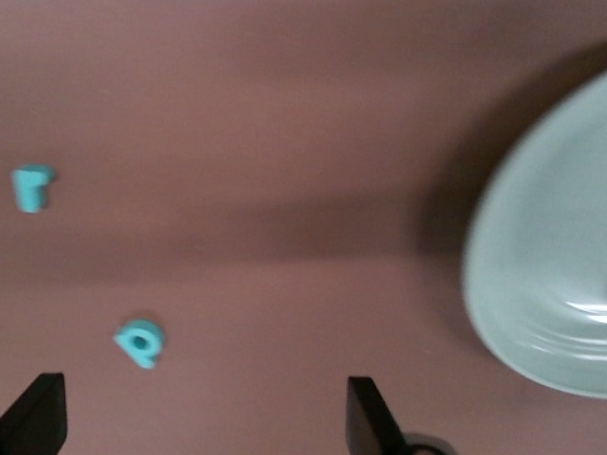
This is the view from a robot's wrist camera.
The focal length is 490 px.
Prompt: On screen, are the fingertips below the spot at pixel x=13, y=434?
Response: no

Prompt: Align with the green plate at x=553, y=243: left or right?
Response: right

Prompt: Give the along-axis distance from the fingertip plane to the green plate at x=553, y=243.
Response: 85 mm

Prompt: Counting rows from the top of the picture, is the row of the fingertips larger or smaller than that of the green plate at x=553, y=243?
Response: larger

